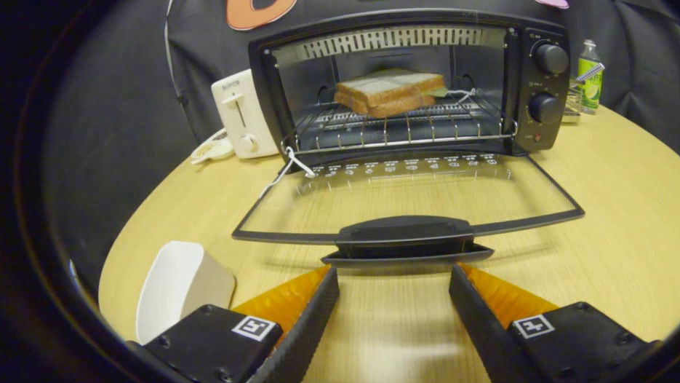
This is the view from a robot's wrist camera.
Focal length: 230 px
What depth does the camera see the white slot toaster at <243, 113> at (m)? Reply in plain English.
Maybe 0.325 meters.
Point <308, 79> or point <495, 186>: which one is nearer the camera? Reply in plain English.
point <495, 186>
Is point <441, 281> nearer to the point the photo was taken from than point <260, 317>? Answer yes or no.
no
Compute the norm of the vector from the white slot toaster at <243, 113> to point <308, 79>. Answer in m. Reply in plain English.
Straight line: 0.117 meters.
